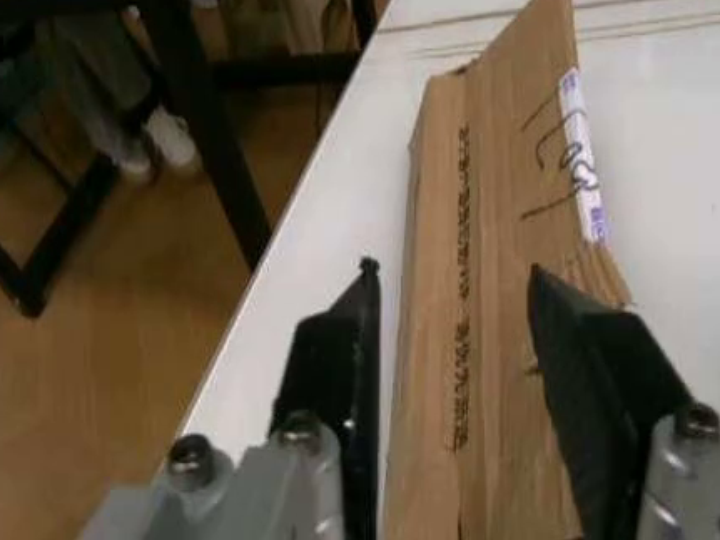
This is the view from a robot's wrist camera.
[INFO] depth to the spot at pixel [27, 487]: 1287 millimeters
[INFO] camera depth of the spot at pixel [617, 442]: 88 millimeters
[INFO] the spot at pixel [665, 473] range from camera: 81 millimeters
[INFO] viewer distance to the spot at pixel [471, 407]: 192 millimeters
